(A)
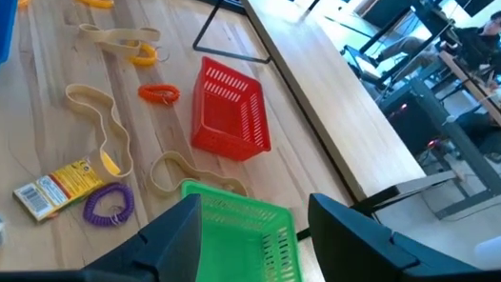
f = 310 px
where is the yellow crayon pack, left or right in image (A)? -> left
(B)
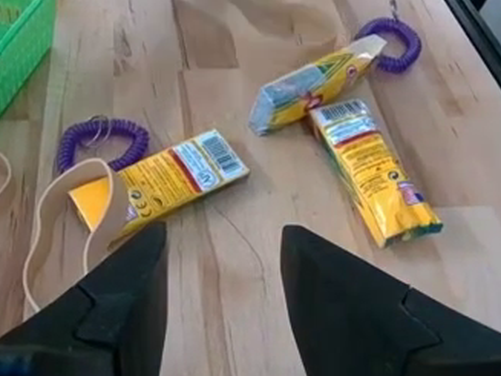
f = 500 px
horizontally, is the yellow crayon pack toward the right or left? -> right
